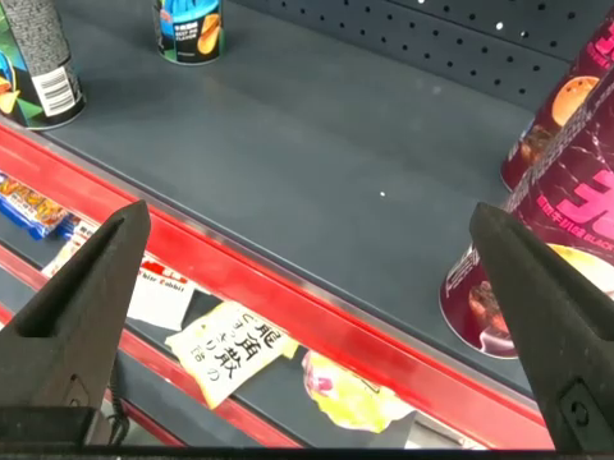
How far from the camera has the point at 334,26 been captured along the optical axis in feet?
1.527

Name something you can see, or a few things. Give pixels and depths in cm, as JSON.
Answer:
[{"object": "maroon can", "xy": [598, 191], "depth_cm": 16.1}]

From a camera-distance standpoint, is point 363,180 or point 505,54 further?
point 505,54

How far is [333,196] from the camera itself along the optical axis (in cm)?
31.6

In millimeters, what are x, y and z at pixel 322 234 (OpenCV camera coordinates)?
(10, 3, 291)

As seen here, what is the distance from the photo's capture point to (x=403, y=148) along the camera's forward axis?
36.4 centimetres

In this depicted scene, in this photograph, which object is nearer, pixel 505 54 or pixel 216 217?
pixel 216 217

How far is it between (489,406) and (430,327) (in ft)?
0.172

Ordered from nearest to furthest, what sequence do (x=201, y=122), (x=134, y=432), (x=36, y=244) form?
(x=201, y=122)
(x=36, y=244)
(x=134, y=432)

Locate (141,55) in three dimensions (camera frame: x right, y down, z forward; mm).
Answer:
(-161, -170, 400)

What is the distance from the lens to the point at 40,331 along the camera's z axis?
7.7cm

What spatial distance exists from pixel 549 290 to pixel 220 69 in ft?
1.219

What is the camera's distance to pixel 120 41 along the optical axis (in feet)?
1.351

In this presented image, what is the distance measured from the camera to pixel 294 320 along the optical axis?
0.273 m

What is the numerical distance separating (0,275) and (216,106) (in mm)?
1051

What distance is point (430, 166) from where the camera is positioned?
354mm

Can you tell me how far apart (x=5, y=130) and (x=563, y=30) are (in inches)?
18.32

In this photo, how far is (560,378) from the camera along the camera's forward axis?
89 millimetres
